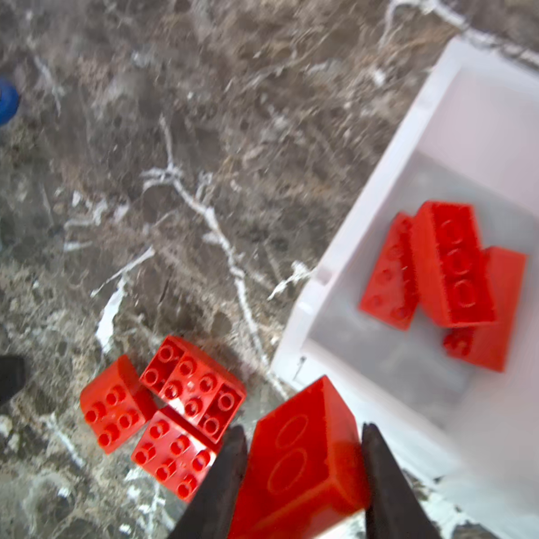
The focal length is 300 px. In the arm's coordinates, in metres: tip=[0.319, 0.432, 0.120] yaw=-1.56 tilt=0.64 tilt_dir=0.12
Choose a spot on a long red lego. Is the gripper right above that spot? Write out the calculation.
Long red lego: at (457, 304)
Where the gripper would land: (301, 442)
Error right in the picture ~ 0.075 m
Error up in the picture ~ 0.045 m
Picture right, in the arm's axes = (cos(yaw), sin(yaw)) = (cos(-1.56), sin(-1.56)) = (0.011, -1.000)
Picture up, in the arm's axes = (-sin(yaw), cos(yaw)) = (1.000, 0.011)
Move = error right * picture right + error up * picture up = 0.075 * (0.011, -1.000) + 0.045 * (1.000, 0.011) = (0.046, -0.075) m
New position = tip + move = (0.319, 0.432) + (0.046, -0.075) = (0.365, 0.357) m
Distance to move = sqrt(0.046**2 + (-0.075)**2) = 0.088 m
Lined up (within 0.02 m)? 0.088 >= 0.02, so no
